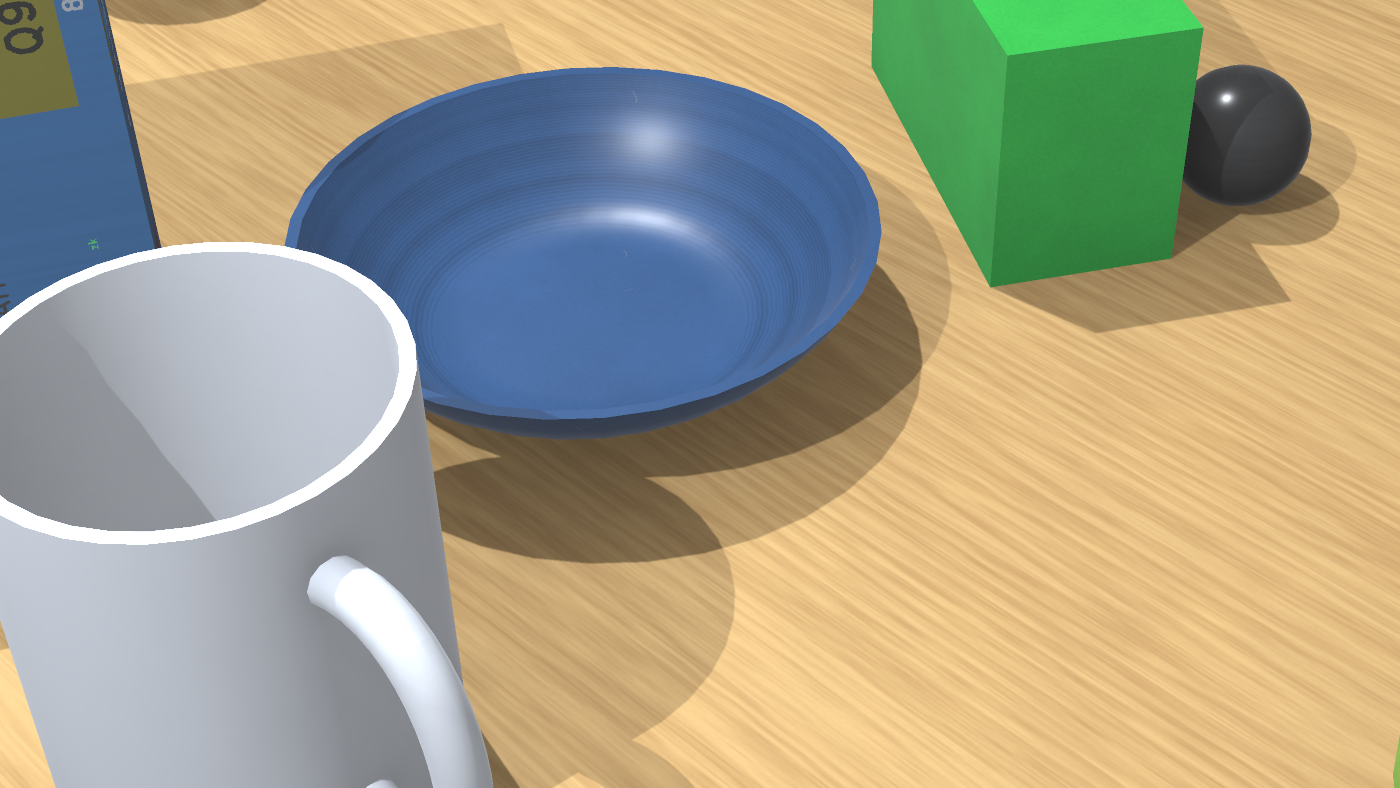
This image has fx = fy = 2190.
From the viewpoint of this photo, the block at (x=1047, y=123) is 53.2 cm away.
The distance from the camera to the bowl at (x=599, y=244) is 57.3 cm.
The point at (x=538, y=282) is more remote from the camera than the point at (x=742, y=385) by 7.7 cm.
From the viewpoint of this photo, the ball at (x=1245, y=136) is 55.9 cm away.
A string stretched from the point at (x=538, y=282) to the bowl at (x=599, y=244) would measure 2.2 cm.
The Euclidean distance from the ball at (x=1245, y=136) to the block at (x=1047, y=123) measures 6.2 cm.
Between the point at (x=345, y=741) and the point at (x=487, y=731), the one that lies farther from the camera is the point at (x=487, y=731).
